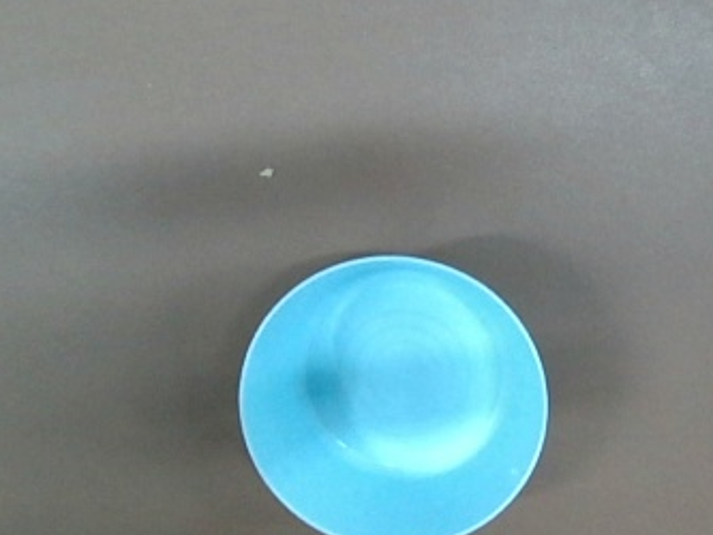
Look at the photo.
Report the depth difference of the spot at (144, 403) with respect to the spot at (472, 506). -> 2.1 inches
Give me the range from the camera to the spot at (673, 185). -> 13.3 inches
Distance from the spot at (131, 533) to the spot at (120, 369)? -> 3.1 inches
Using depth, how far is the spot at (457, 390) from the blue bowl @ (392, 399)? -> 1.2 inches
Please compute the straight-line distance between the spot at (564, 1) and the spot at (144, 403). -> 10.1 inches
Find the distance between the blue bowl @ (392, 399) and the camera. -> 14.8 inches
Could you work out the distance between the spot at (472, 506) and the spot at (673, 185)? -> 6.3 inches
